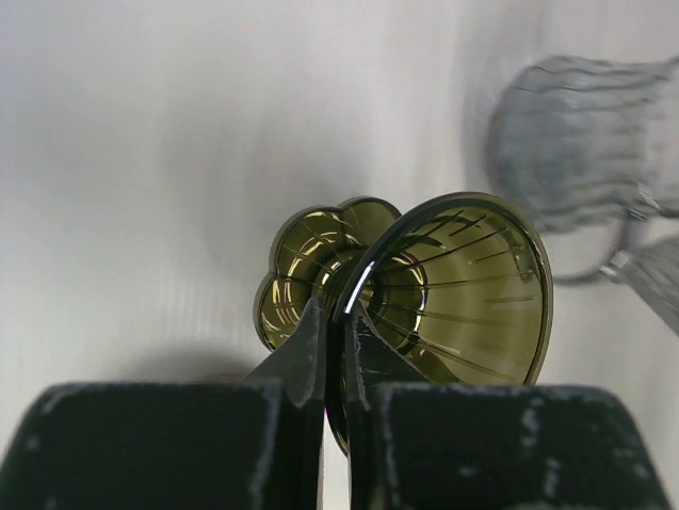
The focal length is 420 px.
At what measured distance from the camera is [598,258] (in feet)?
1.030

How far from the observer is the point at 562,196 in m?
0.221

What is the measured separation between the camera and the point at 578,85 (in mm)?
212

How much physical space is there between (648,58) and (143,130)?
1.120 ft

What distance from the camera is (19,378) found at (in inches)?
7.70

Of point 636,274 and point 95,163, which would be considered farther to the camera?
point 636,274

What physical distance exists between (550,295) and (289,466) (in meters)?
0.156

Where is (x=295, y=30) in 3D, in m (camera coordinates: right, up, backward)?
(-0.022, 0.114, -0.212)

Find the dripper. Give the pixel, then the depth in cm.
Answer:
(469, 287), 18.5 cm

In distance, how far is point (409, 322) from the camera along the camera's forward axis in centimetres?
19.5

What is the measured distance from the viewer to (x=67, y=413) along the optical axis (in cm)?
3.3

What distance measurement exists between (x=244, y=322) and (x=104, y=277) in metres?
0.072

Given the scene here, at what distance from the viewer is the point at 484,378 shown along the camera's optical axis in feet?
0.589

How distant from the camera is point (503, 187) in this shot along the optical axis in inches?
9.76

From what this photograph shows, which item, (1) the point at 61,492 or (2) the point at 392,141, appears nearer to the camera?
(1) the point at 61,492

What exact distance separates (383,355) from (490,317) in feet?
0.349

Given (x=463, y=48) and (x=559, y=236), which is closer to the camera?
(x=463, y=48)

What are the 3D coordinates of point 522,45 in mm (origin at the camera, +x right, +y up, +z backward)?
(115, 132, -259)
